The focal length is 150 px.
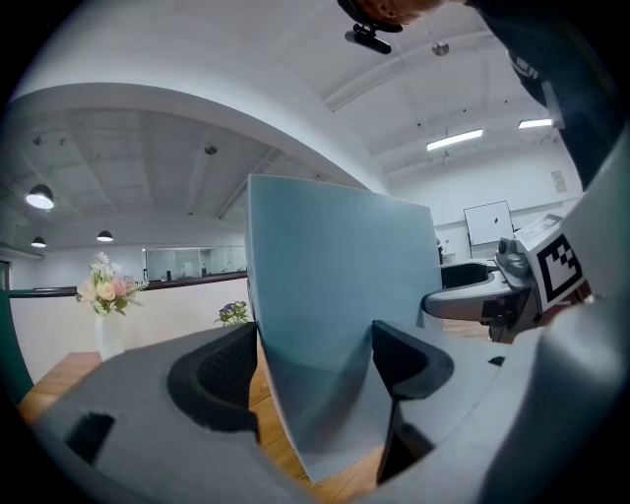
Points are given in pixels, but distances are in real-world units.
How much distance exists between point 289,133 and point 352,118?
1.933 metres

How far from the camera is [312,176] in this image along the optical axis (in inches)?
153.20

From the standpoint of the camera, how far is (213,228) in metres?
4.951

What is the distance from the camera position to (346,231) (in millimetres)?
92

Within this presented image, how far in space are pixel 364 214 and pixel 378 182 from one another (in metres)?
3.643

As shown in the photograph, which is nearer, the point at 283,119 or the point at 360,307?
the point at 360,307

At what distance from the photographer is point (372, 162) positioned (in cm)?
302.4

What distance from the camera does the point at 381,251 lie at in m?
0.101

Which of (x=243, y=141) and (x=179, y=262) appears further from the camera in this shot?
(x=179, y=262)

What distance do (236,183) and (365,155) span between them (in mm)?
3290

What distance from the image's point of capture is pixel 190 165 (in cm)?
242.6

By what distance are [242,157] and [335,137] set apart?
2.047 m

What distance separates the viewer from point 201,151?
2169 mm

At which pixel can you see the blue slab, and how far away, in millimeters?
[335,294], 81 millimeters

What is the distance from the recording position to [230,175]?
3.165 metres

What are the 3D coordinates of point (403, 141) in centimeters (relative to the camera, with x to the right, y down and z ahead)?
(194.4, -237.5, 251.9)

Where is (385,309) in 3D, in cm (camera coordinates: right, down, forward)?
(5.1, 4.3, 9.6)
